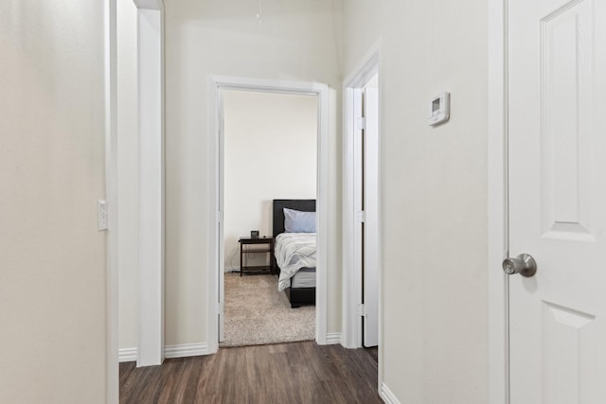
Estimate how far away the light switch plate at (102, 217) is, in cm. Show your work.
Opposite edges: (102, 200), (102, 230)
Real size ≈ 12.7 cm
Apparent size = 230 - 200 = 30 px
Focal length ≈ 330 px
Depth = focal length × real size / apparent size = 330 × 12.7 / 30 = 139.7 cm
